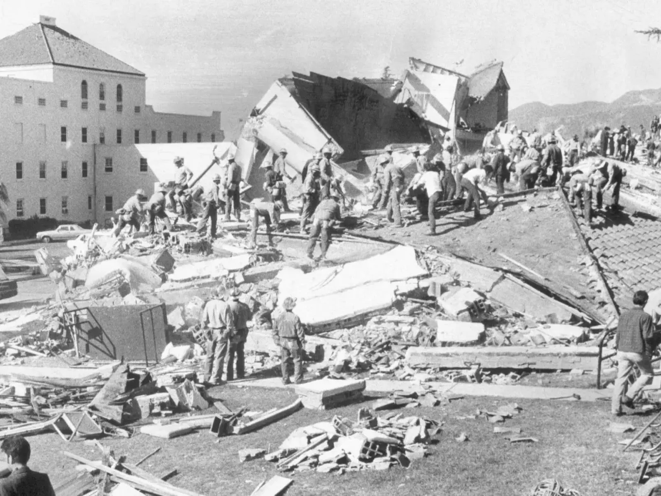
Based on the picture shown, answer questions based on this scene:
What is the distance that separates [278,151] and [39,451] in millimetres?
22873

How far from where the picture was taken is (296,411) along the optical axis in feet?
35.8

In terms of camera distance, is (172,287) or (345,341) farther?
(172,287)

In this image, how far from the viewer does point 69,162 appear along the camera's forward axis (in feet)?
180

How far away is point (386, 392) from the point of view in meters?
11.8

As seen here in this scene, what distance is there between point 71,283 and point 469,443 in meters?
14.0

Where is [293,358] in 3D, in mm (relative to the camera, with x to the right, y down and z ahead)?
(-576, 1741, 12568)

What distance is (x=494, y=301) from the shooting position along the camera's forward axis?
15490mm

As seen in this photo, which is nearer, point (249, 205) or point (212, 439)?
point (212, 439)

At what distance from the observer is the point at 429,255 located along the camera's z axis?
17.1 m

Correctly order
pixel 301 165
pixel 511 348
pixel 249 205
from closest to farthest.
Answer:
pixel 511 348
pixel 249 205
pixel 301 165

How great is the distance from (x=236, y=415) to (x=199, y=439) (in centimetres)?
65

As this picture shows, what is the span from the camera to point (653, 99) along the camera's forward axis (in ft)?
211

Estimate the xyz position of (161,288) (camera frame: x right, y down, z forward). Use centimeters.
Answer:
(-388, 93, 1833)

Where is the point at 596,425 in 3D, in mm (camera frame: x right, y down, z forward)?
(3142, 2097, 9443)

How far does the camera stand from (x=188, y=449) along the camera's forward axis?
31.8 feet

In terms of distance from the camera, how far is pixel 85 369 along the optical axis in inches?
549

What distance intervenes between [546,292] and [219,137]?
160 ft

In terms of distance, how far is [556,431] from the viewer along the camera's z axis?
9.38 m

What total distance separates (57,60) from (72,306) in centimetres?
4162

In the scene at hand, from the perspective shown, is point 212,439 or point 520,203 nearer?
point 212,439

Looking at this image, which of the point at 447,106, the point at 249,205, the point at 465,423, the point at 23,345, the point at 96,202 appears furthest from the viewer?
the point at 96,202

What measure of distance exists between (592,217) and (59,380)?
12.3 meters
